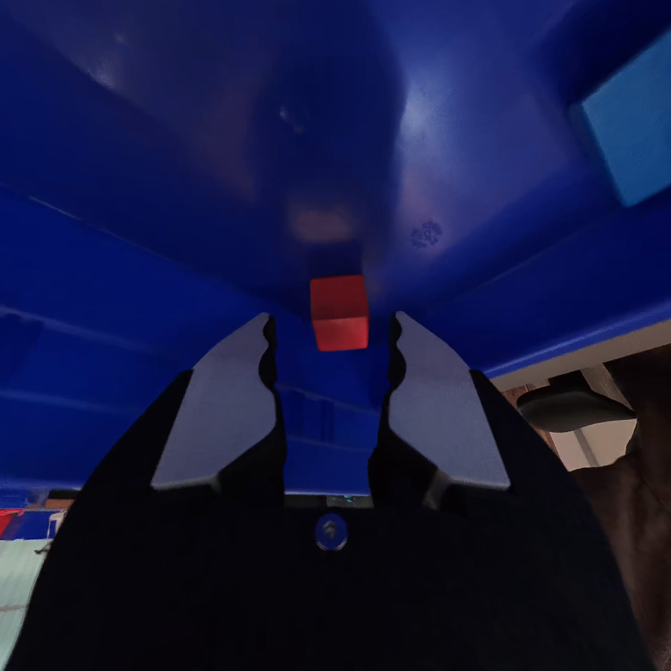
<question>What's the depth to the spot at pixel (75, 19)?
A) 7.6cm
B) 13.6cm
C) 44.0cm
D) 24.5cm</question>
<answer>A) 7.6cm</answer>
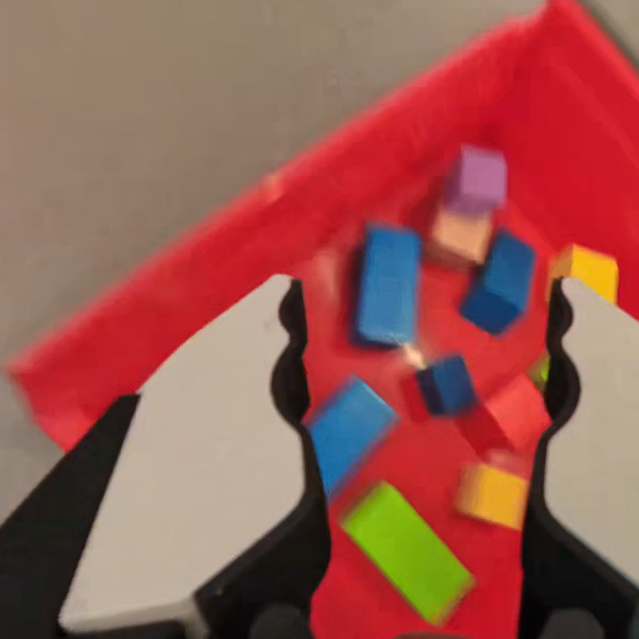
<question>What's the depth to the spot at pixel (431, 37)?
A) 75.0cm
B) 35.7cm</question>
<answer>B) 35.7cm</answer>
